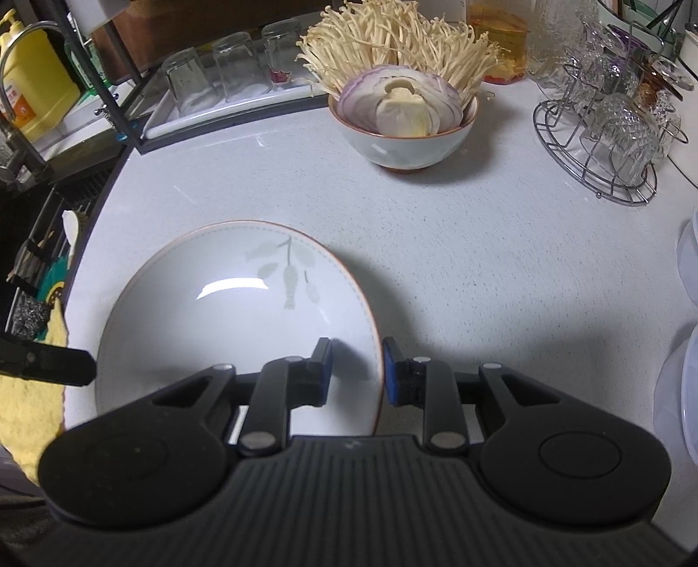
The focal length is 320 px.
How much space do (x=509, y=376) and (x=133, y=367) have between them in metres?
0.203

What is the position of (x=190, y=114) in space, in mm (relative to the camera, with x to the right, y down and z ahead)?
(-202, -192, 335)

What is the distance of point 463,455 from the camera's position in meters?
0.053

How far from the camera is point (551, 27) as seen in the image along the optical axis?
255 millimetres

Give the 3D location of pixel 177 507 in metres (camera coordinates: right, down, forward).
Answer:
(-0.027, 0.037, 0.034)

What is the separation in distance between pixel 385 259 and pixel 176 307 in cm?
15.1

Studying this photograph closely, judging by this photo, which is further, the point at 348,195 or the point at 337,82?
the point at 348,195

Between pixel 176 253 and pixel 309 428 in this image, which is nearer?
pixel 309 428

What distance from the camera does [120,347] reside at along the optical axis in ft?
0.527

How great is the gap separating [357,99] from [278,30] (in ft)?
0.710

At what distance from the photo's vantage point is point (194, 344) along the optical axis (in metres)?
0.187

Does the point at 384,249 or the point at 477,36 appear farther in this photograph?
the point at 477,36

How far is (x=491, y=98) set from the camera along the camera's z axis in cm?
32.2

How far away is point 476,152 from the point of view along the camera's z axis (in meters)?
0.280

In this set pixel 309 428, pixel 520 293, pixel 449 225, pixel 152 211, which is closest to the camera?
pixel 309 428

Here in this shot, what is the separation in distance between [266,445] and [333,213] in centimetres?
22.1

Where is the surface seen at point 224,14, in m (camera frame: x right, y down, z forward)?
(-0.152, -0.304, 0.273)

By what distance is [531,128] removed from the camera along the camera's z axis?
0.960 feet

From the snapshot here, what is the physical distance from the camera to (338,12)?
0.763 feet

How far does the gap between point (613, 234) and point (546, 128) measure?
144 mm

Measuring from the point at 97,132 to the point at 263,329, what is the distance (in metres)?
0.565

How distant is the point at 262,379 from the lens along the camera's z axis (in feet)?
0.273

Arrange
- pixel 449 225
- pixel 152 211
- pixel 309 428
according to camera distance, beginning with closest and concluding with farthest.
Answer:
pixel 309 428 → pixel 449 225 → pixel 152 211
